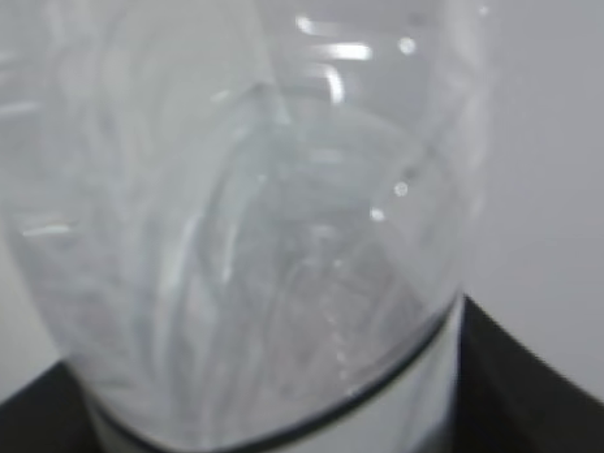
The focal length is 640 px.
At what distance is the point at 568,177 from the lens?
341 millimetres

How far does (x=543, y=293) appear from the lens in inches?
13.58

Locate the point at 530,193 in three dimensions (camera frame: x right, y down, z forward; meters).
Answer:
(0.122, -0.018, 0.343)

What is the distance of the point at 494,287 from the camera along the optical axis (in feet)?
1.14

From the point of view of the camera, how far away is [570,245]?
1.121 ft

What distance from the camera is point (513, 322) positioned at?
34.6cm

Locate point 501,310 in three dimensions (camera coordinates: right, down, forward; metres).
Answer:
(0.106, 0.044, 0.346)

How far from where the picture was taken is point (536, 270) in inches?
13.57

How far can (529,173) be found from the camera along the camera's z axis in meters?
0.34

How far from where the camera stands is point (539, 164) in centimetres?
34.2

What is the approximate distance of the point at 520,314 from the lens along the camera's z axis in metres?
0.35
